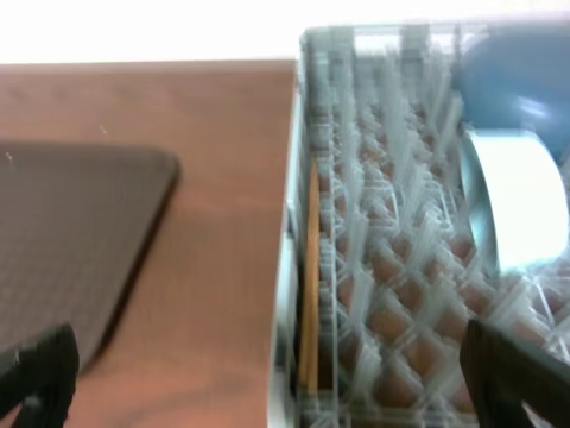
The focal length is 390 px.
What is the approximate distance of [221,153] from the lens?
1.619 ft

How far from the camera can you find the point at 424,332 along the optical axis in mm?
321

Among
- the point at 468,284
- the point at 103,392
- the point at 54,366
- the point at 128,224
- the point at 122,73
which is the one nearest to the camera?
the point at 54,366

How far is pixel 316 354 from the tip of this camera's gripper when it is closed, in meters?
0.226

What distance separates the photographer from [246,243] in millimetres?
398

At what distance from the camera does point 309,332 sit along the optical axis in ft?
1.030

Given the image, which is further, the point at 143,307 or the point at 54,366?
the point at 143,307

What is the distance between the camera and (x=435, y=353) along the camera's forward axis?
30.8 centimetres

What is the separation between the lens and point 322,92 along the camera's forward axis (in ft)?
1.777

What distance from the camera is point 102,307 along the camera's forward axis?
0.352 meters

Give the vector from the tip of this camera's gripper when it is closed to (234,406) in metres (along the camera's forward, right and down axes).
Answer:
(0.201, -0.034, 0.114)

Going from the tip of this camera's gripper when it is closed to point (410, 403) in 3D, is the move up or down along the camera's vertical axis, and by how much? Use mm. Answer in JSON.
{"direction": "down", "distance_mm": 105}

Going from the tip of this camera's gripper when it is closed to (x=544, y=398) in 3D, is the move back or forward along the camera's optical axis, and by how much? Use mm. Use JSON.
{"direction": "back", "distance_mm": 25}

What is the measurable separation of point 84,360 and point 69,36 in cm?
57.7

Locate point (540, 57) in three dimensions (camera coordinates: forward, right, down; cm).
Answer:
(41.8, 27.1, -16.6)

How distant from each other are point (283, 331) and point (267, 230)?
0.176 metres

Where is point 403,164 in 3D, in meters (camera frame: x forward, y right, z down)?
(0.446, 0.134, -0.056)

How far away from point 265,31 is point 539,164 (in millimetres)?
476

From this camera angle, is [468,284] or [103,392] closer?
[103,392]

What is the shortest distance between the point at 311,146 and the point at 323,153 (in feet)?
0.056

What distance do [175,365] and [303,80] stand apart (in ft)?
1.025

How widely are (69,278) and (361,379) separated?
0.955 ft

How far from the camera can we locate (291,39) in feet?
2.034

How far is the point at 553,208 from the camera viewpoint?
0.265 metres

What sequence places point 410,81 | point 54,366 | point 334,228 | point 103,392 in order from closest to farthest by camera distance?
point 54,366 < point 103,392 < point 334,228 < point 410,81

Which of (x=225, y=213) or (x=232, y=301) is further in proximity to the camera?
(x=225, y=213)

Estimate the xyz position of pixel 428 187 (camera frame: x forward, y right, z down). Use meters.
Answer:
(0.418, 0.152, -0.029)
